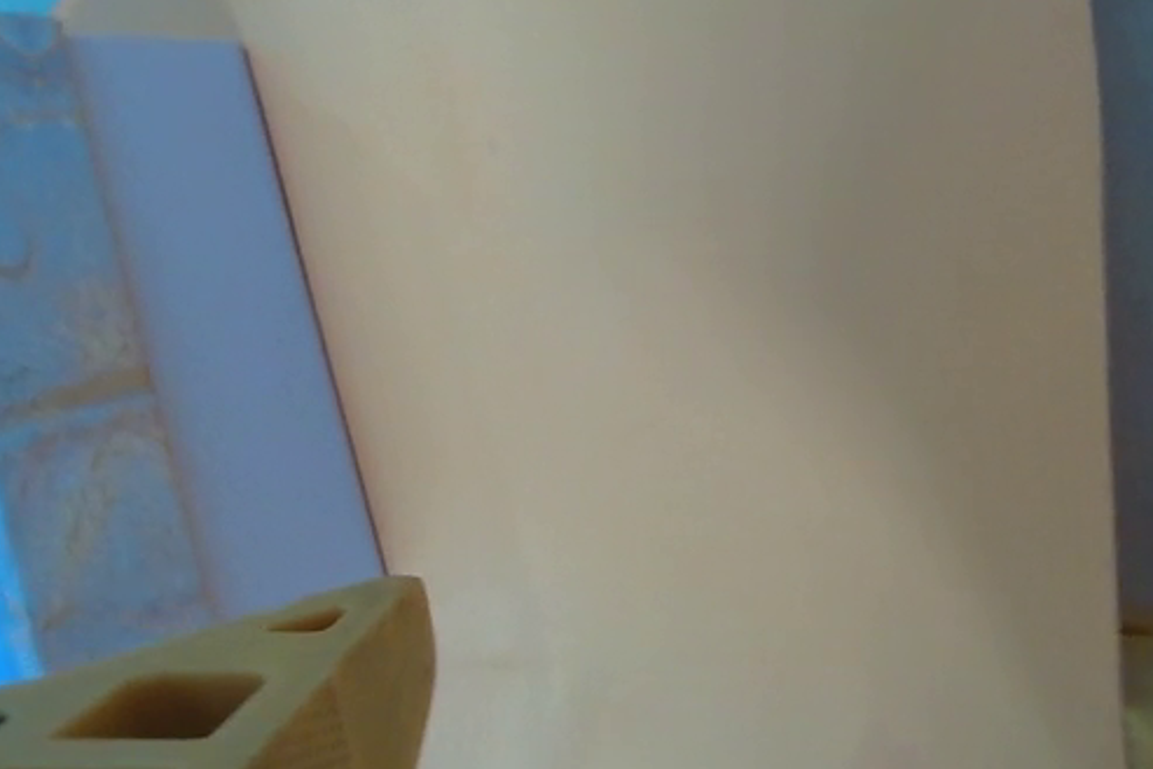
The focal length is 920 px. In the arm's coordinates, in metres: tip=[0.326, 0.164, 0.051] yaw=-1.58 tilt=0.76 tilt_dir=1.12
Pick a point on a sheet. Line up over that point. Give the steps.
Sheet: pixel (712, 199)
Going straight down, the gripper lands at: (904, 524)
Offset right in the picture ≈ -0.031 m
Offset up in the picture ≈ 0.042 m
Picture right, in the arm's axes = (cos(yaw), sin(yaw)) = (cos(-1.58), sin(-1.58)) = (-0.009, -1.000)
Picture up, in the arm's axes = (-sin(yaw), cos(yaw)) = (1.000, -0.009)
Move = offset right * picture right + offset up * picture up = -0.031 * (-0.009, -1.000) + 0.042 * (1.000, -0.009) = (0.042, 0.031) m
Target = tip + move = (0.326, 0.164) + (0.042, 0.031) = (0.368, 0.195) m
Distance to move = sqrt(0.042^2 + 0.031^2) = 0.052 m
Already lined up (within 0.02 m)? 0.052 >= 0.02, so no
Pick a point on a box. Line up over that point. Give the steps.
Box: pixel (104, 340)
Going straight down, the gripper lands at: (904, 524)
Offset right in the picture ≈ -0.154 m
Offset up in the picture ≈ 0.013 m
Picture right, in the arm's axes = (cos(yaw), sin(yaw)) = (cos(-1.58), sin(-1.58)) = (-0.009, -1.000)
Picture up, in the arm's axes = (-sin(yaw), cos(yaw)) = (1.000, -0.009)
Move = offset right * picture right + offset up * picture up = -0.154 * (-0.009, -1.000) + 0.013 * (1.000, -0.009) = (0.014, 0.154) m
Target = tip + move = (0.326, 0.164) + (0.014, 0.154) = (0.340, 0.318) m
Distance to move = sqrt(0.014^2 + 0.154^2) = 0.155 m
Already lined up (within 0.02 m)? 0.155 >= 0.02, so no
